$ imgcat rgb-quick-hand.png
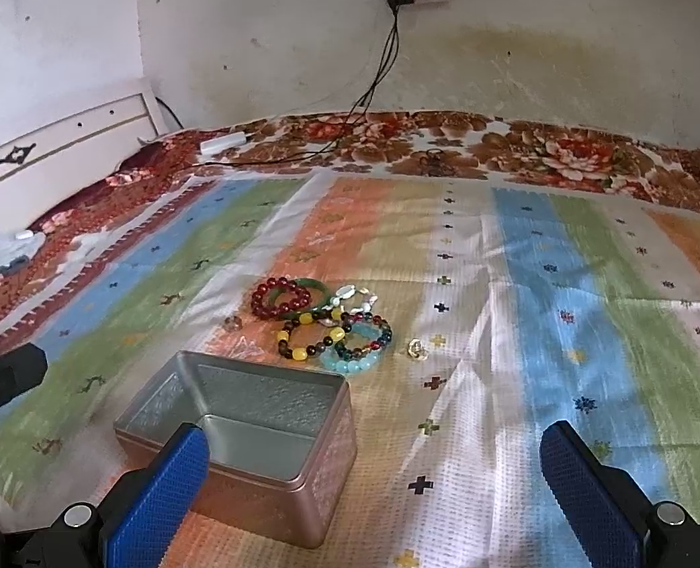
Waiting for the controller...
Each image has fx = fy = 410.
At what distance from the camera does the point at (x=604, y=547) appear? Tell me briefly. 6.1 cm or so.
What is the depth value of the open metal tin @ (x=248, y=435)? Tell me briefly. 30.1 cm from the camera.
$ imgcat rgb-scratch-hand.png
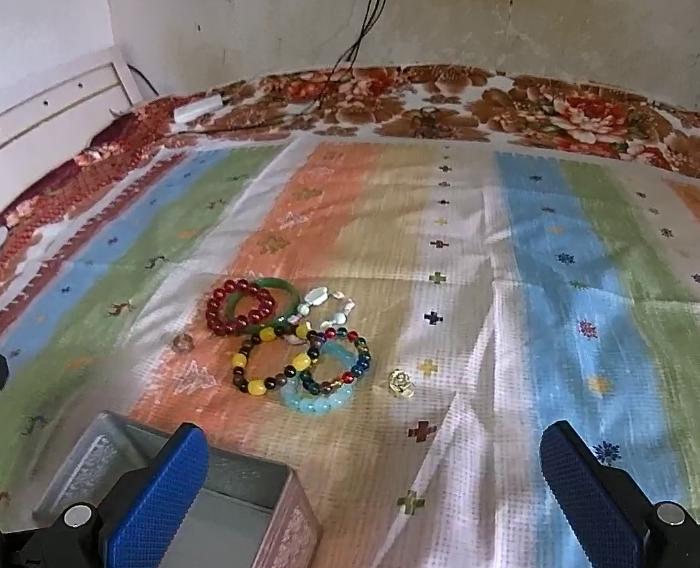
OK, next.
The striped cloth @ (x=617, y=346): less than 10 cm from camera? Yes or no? no
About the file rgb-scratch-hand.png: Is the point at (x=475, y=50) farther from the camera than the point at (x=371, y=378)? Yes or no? yes
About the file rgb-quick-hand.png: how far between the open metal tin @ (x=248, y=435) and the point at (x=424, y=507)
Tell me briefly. About 14.9 cm.
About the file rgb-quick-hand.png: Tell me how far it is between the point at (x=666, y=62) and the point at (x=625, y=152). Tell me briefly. Approximately 37.0 cm.
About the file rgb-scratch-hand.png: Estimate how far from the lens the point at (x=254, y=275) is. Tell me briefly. Estimated at 43.9 cm.
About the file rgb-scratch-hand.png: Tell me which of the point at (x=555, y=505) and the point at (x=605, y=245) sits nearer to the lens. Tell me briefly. The nearer one is the point at (x=555, y=505).
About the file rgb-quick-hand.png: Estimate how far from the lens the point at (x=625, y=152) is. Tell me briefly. Roughly 82.3 cm.
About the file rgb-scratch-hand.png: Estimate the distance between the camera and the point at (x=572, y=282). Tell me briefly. Around 36.6 cm.
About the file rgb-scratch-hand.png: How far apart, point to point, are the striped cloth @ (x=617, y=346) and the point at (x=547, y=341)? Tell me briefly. About 6.7 cm, straight-line.
